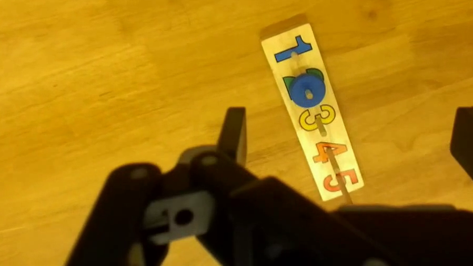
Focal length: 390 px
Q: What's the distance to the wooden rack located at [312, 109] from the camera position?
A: ~0.428 m
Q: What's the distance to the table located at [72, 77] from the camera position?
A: ~0.393 m
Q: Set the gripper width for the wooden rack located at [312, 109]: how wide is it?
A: ~0.054 m
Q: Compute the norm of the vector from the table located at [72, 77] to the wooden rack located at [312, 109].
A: ~0.252 m
